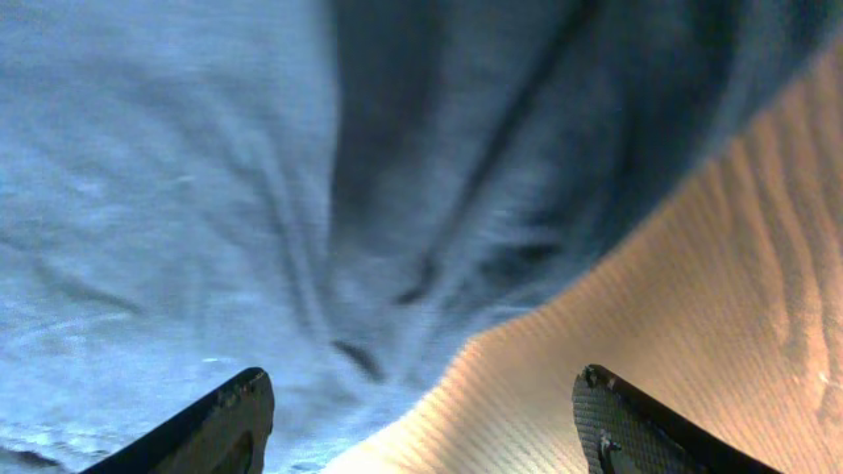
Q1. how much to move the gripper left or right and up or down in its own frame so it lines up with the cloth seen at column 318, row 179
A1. left by 33 millimetres and up by 29 millimetres

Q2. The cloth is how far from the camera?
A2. about 136 millimetres

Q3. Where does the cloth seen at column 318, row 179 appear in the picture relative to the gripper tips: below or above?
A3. above

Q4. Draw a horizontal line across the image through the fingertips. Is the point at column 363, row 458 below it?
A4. yes

